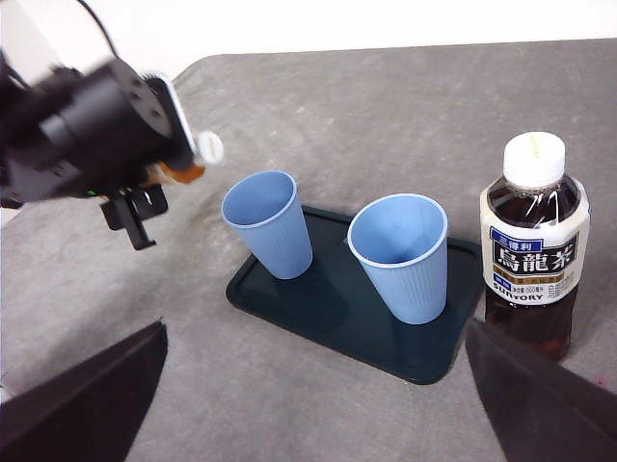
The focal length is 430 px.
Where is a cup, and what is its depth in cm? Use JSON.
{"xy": [397, 235], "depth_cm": 41.4}
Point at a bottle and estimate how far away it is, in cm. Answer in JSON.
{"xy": [534, 211], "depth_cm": 24.7}
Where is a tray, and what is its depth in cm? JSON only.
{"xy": [331, 305], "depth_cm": 45.8}
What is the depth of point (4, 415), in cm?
7.6
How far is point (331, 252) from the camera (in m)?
0.507
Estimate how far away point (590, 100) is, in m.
0.548
